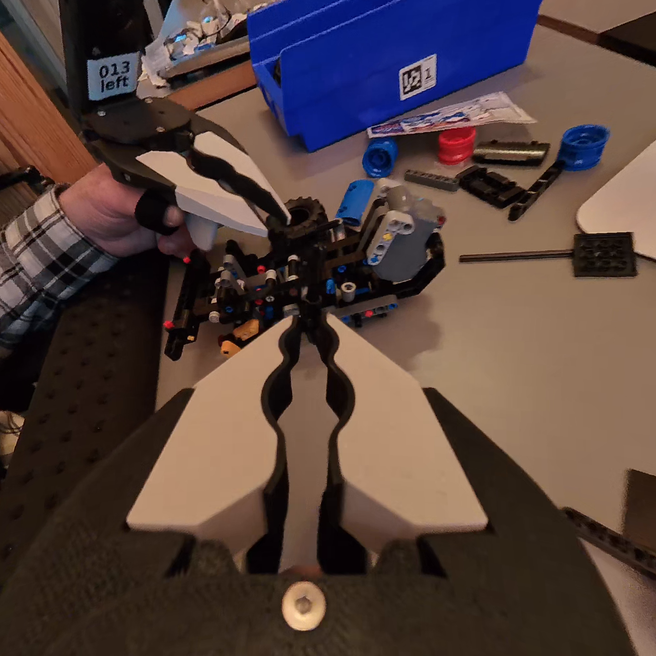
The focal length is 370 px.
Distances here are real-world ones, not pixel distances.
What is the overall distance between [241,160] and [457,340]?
199 millimetres

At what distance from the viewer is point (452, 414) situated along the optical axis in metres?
0.09

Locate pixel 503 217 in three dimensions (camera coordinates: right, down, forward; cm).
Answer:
(13.6, -8.4, 30.1)

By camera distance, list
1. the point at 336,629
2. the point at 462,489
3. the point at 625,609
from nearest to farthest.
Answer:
the point at 336,629
the point at 462,489
the point at 625,609

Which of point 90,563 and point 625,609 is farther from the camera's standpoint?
point 625,609

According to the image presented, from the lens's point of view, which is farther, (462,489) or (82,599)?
(462,489)

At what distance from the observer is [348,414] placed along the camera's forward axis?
0.09 m

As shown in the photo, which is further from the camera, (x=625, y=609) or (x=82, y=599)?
(x=625, y=609)

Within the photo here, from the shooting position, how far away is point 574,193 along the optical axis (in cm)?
29.9

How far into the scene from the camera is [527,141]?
356 mm

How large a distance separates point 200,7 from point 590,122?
125.8cm

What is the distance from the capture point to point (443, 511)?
0.07 metres

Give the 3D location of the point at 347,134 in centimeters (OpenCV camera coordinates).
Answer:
(2.1, -22.1, 44.5)

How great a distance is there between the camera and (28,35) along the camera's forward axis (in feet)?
10.70

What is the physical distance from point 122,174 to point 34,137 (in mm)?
485

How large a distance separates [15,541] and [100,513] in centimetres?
21.0

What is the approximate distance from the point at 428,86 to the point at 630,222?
27.7 cm

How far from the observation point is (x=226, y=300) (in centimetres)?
22.7

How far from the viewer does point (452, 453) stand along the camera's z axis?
0.252ft

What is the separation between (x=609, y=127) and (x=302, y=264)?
302 mm

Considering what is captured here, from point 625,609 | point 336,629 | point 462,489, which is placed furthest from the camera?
point 625,609

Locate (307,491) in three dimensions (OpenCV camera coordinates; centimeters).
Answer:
(-1.2, 9.2, 19.7)

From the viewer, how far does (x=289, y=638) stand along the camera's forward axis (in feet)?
0.14
